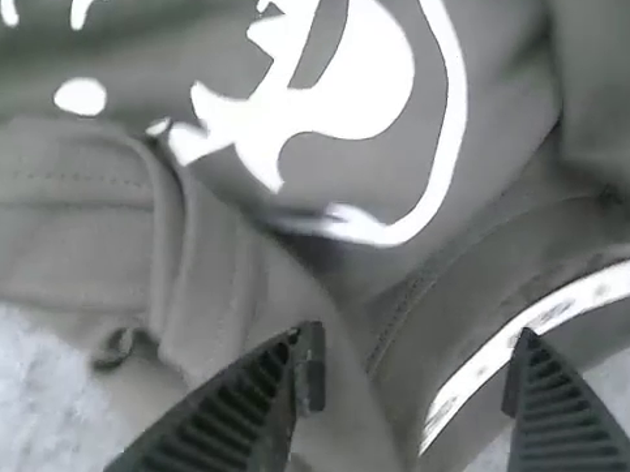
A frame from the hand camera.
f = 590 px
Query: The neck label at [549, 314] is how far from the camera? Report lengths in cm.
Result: 17.3
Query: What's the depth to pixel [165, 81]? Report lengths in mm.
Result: 154
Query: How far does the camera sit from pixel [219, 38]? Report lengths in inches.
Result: 6.0
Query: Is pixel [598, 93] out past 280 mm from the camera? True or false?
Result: False
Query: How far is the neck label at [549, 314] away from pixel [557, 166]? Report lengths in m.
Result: 0.045
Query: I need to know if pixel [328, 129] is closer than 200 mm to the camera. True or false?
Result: True
